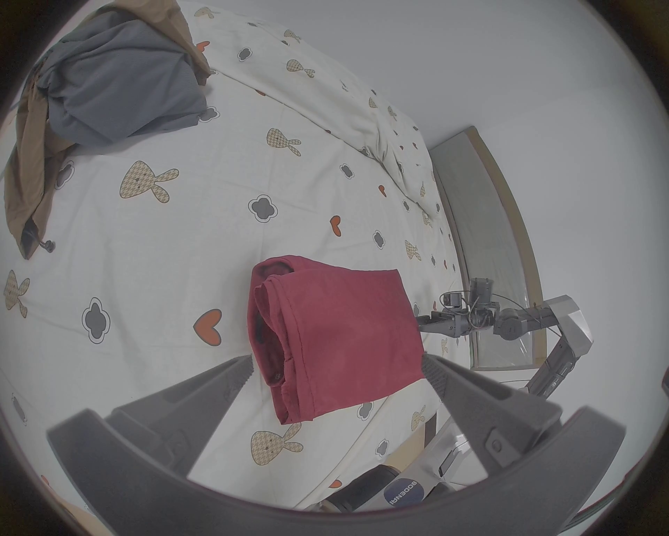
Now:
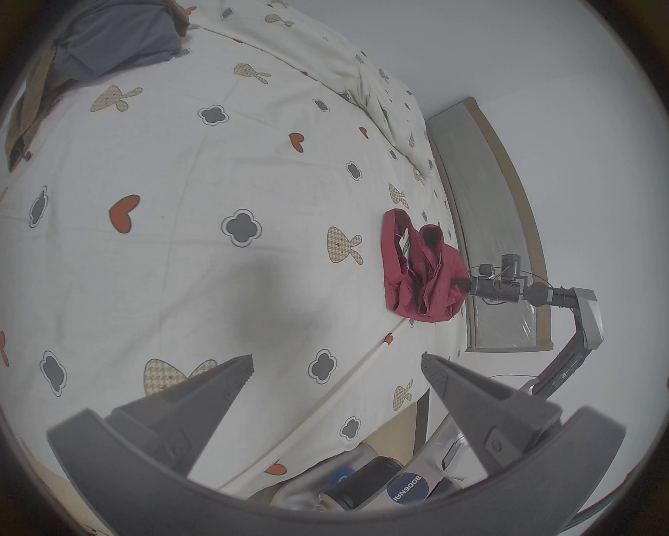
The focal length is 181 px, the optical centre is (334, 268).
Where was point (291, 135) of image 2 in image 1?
[331, 220]
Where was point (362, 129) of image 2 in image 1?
[380, 187]
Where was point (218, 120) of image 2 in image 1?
[269, 214]
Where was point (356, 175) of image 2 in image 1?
[381, 243]
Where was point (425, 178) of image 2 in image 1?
[432, 219]
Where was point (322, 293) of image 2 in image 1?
hidden
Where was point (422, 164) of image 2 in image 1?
[430, 208]
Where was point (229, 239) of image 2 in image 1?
hidden
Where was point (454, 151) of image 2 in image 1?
[457, 183]
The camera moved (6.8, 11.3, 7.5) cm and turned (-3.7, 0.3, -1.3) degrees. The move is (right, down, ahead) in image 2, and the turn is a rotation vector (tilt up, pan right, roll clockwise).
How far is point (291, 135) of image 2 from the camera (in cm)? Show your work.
Match in image 1: (331, 220)
Lens distortion: too large to triangulate
Depth ~ 26.8 cm
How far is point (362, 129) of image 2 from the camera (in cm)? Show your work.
Match in image 1: (380, 187)
Lens distortion: too large to triangulate
Depth ~ 42.9 cm
